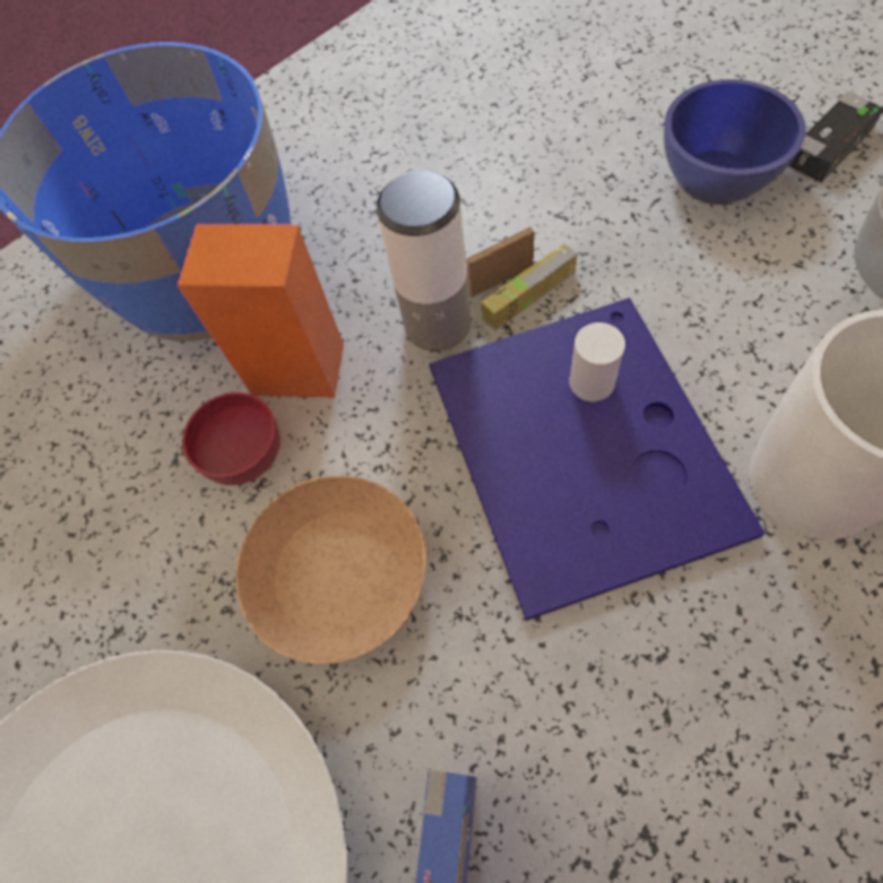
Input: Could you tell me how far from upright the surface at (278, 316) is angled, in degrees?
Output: 0 degrees.
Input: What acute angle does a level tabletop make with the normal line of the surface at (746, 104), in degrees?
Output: 14 degrees.
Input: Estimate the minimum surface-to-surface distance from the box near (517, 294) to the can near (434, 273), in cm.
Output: 0.8 cm.
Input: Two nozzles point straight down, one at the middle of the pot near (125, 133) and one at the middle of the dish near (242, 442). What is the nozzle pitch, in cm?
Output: 18.2 cm.
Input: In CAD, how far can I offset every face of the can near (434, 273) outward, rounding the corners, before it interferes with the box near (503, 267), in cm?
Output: 1.0 cm.
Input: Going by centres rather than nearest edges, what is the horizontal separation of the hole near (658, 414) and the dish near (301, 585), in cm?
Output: 24.6 cm.
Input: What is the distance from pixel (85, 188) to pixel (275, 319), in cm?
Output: 25.7 cm.
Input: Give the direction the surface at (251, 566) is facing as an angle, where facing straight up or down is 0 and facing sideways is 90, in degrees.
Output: 55 degrees.
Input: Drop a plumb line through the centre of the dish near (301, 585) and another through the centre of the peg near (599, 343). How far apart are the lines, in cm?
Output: 22.4 cm.
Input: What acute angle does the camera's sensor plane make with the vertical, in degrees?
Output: 63 degrees.
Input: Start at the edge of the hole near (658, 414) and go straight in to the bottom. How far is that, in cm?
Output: 0.7 cm.
